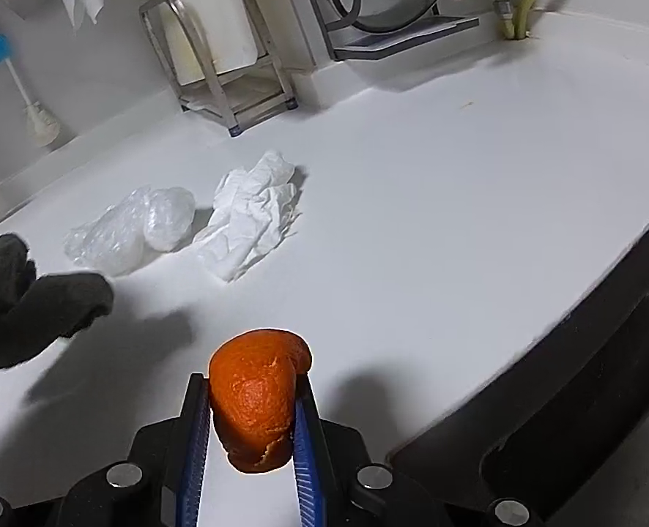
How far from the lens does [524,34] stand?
1.608 ft

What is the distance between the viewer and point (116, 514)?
0.062 metres

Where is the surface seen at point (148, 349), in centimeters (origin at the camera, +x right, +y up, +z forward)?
(-9.4, -4.6, 22.7)

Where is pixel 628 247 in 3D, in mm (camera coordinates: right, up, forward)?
(160, 11, 196)

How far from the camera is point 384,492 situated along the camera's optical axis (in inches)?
2.98

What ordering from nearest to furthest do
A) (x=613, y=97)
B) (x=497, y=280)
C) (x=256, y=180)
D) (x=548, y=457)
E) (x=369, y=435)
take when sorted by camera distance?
(x=548, y=457) → (x=369, y=435) → (x=497, y=280) → (x=256, y=180) → (x=613, y=97)

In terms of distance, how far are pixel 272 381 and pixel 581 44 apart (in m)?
0.549

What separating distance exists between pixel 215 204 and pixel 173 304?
80mm

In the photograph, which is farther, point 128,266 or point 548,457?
point 128,266

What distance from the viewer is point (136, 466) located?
7.4 cm

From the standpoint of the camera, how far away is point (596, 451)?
5.05 inches

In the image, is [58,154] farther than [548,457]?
Yes

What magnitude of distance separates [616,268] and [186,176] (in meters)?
0.357

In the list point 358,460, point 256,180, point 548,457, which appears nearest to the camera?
point 358,460

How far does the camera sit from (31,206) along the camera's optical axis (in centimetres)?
50.2

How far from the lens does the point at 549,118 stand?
318 mm

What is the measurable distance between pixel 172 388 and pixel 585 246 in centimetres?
21.9

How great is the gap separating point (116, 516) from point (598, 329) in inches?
7.33

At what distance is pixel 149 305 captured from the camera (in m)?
0.257

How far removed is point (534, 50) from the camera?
17.94 inches

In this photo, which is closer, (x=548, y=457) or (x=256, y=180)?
(x=548, y=457)

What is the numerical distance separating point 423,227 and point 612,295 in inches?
4.39

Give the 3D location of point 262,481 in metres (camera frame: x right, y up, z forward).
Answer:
(-0.021, -0.081, 0.153)
